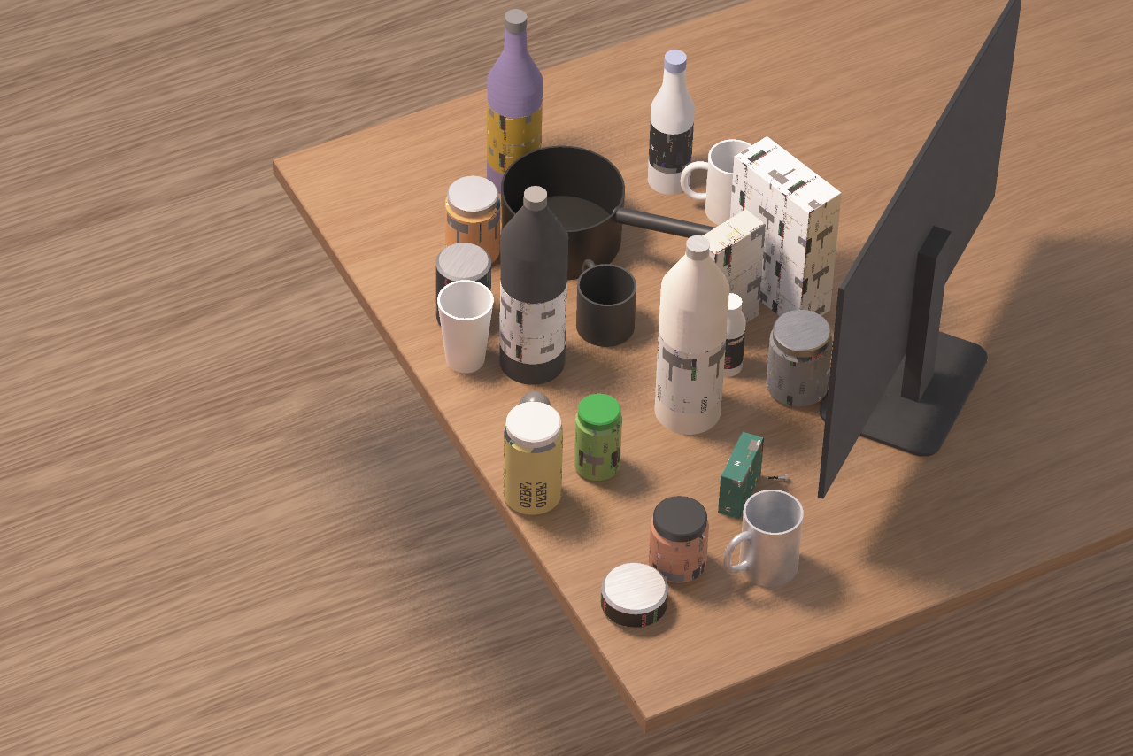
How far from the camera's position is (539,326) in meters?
5.16

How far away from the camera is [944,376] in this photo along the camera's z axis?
5255mm

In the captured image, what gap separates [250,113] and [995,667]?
1666mm

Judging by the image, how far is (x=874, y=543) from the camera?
16.615ft

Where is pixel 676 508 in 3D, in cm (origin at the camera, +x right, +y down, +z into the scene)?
(13.9, 16.5, 497.2)

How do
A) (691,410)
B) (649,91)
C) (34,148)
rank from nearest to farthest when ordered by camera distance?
(691,410) → (649,91) → (34,148)

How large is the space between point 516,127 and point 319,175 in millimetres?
307

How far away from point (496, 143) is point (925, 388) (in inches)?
27.32

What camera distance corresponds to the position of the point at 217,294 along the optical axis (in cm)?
635.4

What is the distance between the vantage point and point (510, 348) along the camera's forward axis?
5209 millimetres

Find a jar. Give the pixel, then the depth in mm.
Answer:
(474, 214), 5311 mm

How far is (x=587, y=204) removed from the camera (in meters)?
5.47

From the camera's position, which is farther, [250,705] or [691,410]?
[250,705]

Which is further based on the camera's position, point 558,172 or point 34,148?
point 34,148

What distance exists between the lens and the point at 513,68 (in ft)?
17.51

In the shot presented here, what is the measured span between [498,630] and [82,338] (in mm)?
896

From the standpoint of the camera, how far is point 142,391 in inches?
244.26

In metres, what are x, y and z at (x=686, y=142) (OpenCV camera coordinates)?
(0.166, -0.326, 5.436)
